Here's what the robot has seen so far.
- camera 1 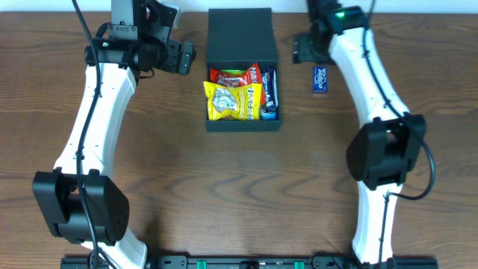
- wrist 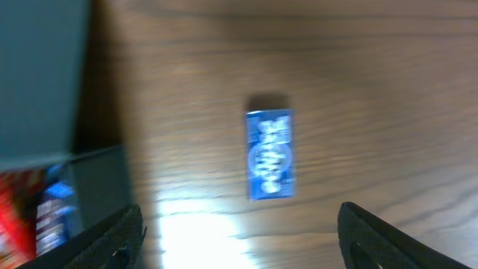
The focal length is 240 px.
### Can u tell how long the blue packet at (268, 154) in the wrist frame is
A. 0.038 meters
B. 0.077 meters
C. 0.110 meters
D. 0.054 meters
B

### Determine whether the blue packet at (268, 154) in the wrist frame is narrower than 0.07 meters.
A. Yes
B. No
A

